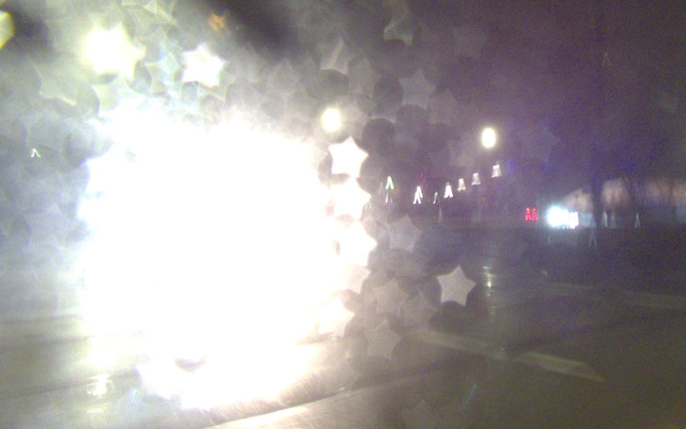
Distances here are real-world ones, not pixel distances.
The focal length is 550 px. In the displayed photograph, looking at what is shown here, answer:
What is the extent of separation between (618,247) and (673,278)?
276 inches

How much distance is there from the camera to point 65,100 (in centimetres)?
3668

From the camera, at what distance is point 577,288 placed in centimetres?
955

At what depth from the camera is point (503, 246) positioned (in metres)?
18.2

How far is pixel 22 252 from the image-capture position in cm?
1870

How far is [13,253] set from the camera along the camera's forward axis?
61.1 feet

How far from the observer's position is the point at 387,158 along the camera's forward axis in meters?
69.9

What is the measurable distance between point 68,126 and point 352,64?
124ft

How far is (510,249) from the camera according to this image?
16.8m

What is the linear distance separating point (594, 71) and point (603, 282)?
8.34 meters

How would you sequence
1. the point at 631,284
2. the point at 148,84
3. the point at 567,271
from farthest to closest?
1. the point at 567,271
2. the point at 631,284
3. the point at 148,84

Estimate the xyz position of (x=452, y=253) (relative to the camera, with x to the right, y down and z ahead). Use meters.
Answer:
(3.48, 1.18, 17.14)

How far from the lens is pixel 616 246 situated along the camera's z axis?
58.7ft

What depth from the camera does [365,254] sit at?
16757 millimetres

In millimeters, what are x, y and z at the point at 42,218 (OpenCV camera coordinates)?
(-24880, 271, 47446)

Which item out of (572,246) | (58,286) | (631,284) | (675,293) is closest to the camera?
(675,293)

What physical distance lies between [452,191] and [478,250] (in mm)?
59712

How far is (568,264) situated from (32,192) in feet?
162

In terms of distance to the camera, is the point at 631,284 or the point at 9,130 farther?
the point at 9,130

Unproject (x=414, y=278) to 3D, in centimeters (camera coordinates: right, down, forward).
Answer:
(149, 126, 1117)

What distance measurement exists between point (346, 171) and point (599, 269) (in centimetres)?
3371

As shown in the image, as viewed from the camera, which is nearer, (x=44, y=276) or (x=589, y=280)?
(x=589, y=280)
